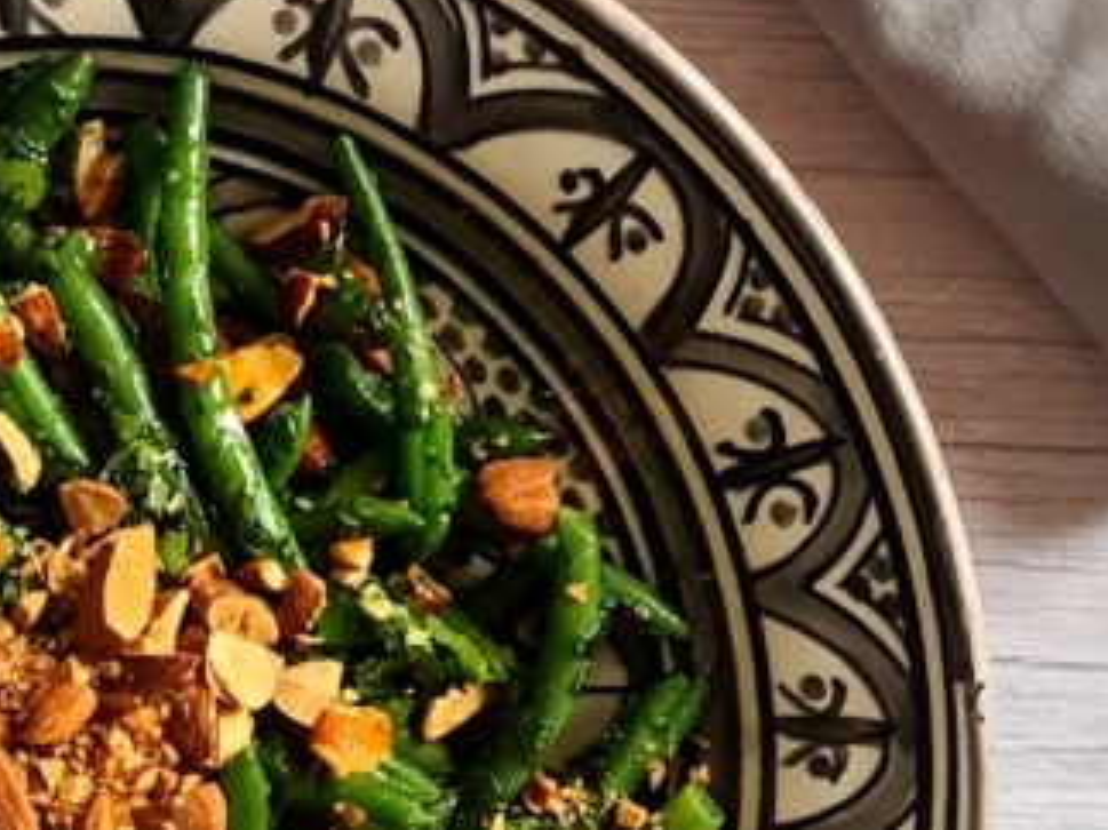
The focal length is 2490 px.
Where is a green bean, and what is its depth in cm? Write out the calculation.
Location: (204, 334)
Edges: (180, 70), (255, 557)
Size in pixels = √((255 − 180)² + (557 − 70)²) = 493 px
True size ≈ 7.6 cm
Depth = focal length × true size / size in pixels = 2490 × 7.6 / 493 = 38.4 cm
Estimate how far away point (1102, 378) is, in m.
0.43
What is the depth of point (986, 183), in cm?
42.4
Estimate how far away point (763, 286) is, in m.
0.39
